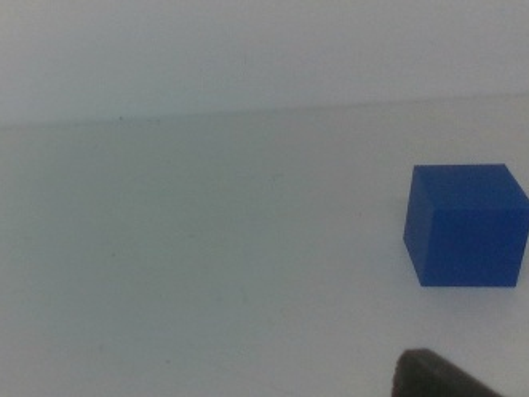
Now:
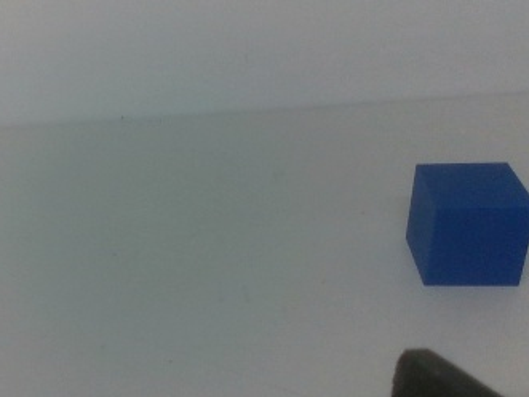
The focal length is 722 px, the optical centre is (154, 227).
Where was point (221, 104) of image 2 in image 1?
[220, 105]
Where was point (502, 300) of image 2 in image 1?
[499, 301]
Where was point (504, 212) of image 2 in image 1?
[501, 213]
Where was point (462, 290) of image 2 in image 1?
[459, 291]
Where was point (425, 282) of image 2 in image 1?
[423, 283]
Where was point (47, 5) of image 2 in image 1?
[46, 5]
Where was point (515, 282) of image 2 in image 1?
[512, 283]
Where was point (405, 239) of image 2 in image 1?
[402, 240]
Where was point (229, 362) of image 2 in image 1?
[227, 362]
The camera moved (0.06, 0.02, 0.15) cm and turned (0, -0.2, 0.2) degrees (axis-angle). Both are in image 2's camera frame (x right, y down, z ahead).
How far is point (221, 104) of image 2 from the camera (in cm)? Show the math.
In image 1: (220, 105)
Lens distortion: small
With the camera's turn undone = (220, 105) rotated by (0, 0.2, -0.2) degrees = (222, 105)
Parallax in x = 222 - 221 = 1 px, too small to triangulate
Estimated depth: about 63.2 cm
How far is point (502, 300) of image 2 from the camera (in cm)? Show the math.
In image 1: (499, 301)
Lens distortion: small
With the camera's turn undone = (499, 301) rotated by (0, 0.2, -0.2) degrees = (502, 300)
Parallax in x = 502 - 502 = 0 px, too small to triangulate
Estimated depth: about 39.5 cm
